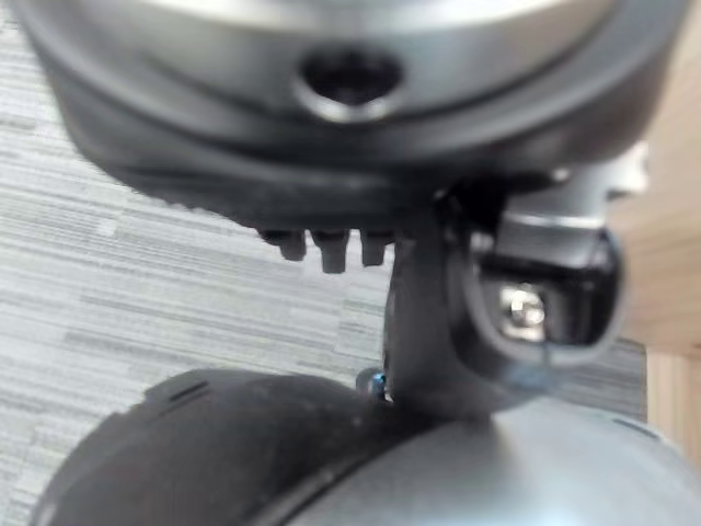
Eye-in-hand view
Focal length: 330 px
1. Based on this photo, what's the distance between the spot at column 106, row 471 and the spot at column 345, row 439?
(a) 1.2 inches
(b) 0.5 inches
(c) 0.2 inches
(d) 2.5 inches
d
2. Would the spot at column 92, row 387 be more than 12 inches from the camera in this shot?
(a) No
(b) Yes
b
3. Does the spot at column 345, row 439 sit beyond the 2 inches mark from the camera?
(a) Yes
(b) No
a
4. how far behind the spot at column 106, row 471, depth-wise, is the spot at column 37, row 86?
(a) 12.5 inches
(b) 23.3 inches
(c) 3.6 inches
(d) 6.8 inches
b
